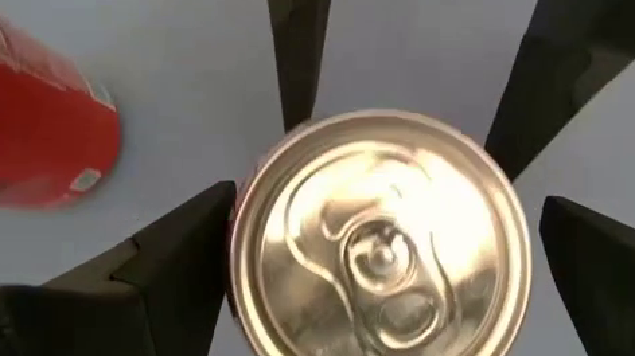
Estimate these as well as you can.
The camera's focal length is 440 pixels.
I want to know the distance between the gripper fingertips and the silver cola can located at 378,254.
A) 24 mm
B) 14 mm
A
